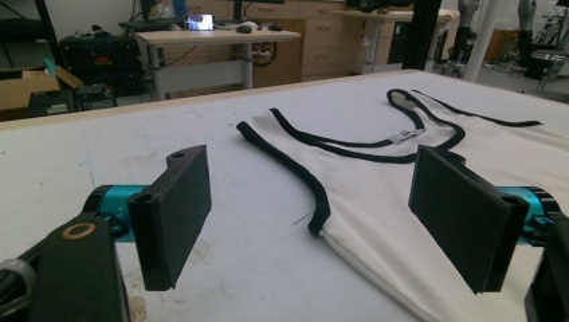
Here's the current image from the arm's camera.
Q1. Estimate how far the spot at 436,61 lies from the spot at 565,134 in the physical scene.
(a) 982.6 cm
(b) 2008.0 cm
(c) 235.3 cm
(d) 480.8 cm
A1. (c) 235.3 cm

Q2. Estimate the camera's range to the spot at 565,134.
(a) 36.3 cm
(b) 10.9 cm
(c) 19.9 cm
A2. (a) 36.3 cm

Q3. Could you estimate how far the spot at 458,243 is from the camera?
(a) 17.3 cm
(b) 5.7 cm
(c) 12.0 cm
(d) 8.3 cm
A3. (d) 8.3 cm

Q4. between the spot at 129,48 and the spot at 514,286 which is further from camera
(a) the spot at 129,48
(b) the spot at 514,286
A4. (a) the spot at 129,48

